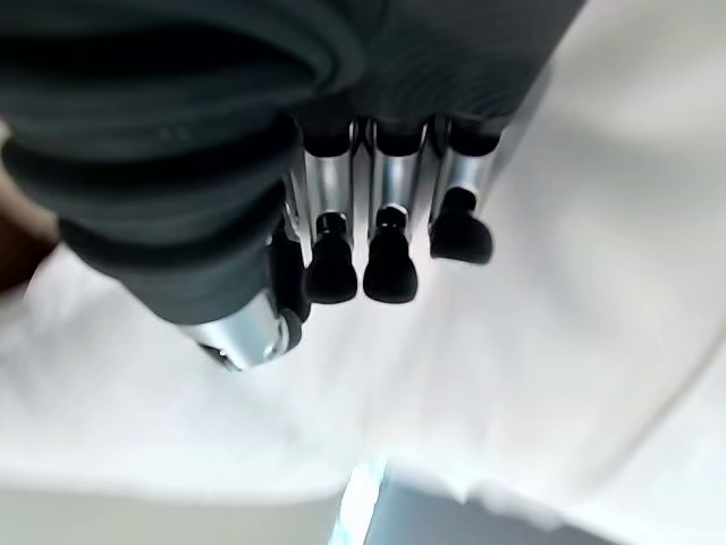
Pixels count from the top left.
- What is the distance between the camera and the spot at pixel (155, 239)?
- 63 mm.
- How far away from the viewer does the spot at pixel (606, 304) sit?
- 193 mm.
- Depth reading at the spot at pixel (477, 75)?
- 74 mm.
